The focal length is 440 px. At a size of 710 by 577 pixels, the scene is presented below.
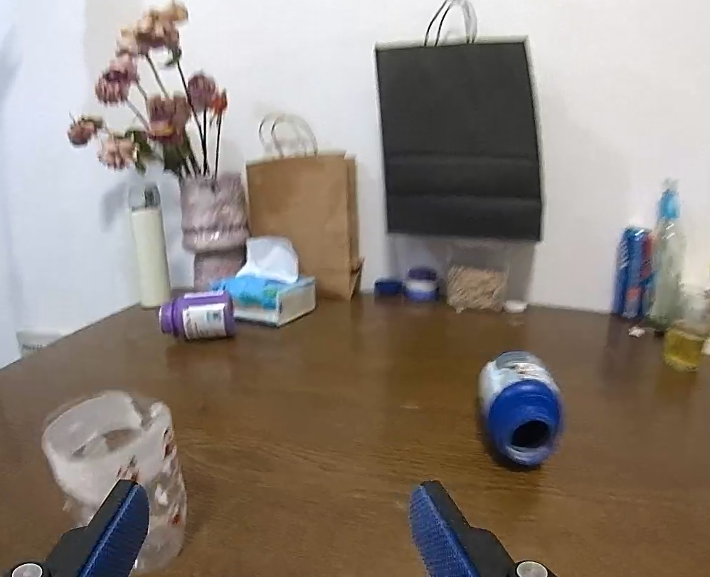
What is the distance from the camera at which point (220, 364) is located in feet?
1.601

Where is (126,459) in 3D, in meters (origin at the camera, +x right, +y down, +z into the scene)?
(-0.104, 0.076, 0.169)

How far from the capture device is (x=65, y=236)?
1010 millimetres

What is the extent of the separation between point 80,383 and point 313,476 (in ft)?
1.086

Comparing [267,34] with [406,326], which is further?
[267,34]

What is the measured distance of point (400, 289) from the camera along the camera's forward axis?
2.691 feet

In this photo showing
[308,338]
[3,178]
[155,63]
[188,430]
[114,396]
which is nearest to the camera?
[114,396]

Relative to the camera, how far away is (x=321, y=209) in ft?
2.554

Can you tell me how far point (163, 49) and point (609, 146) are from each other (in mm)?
764

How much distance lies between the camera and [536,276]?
2.539ft

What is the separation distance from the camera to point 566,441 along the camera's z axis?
1.080ft

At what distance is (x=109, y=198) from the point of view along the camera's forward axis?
95.1 centimetres

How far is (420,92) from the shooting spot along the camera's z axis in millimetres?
639

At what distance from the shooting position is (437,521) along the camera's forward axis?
0.092m

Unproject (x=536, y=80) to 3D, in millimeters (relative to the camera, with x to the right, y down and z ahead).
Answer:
(341, -390, 691)

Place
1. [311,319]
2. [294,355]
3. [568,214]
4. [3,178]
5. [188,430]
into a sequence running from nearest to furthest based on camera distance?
[188,430] < [294,355] < [311,319] < [568,214] < [3,178]

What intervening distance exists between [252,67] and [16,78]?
832 millimetres

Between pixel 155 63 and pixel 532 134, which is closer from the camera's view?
pixel 532 134

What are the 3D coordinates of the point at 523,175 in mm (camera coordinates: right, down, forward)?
(255, -175, 609)

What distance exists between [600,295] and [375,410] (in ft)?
1.939

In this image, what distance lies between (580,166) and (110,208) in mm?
1040

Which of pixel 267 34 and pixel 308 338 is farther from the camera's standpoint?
pixel 267 34

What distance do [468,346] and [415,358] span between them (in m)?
0.086
